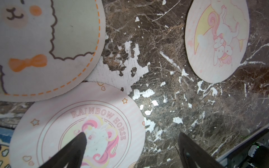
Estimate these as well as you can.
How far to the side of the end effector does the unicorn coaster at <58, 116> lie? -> Left by 10 centimeters
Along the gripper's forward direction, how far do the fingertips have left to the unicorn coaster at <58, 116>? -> 3 centimeters
